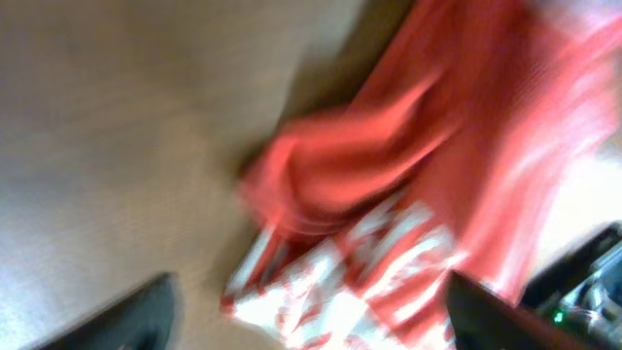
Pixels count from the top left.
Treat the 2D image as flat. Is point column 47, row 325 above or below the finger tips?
In the 2D image, point column 47, row 325 is below the finger tips.
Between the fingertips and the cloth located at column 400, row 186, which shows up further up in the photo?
The cloth located at column 400, row 186 is further up in the photo.
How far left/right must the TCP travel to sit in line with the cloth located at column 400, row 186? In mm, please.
Centering the tool tip on the cloth located at column 400, row 186 calls for a sideways translation of 41 millimetres to the right.
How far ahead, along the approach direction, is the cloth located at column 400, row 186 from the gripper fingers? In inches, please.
Counting only the direction the gripper points, the cloth located at column 400, row 186 is ahead of the jaw tips by 2.2 inches.
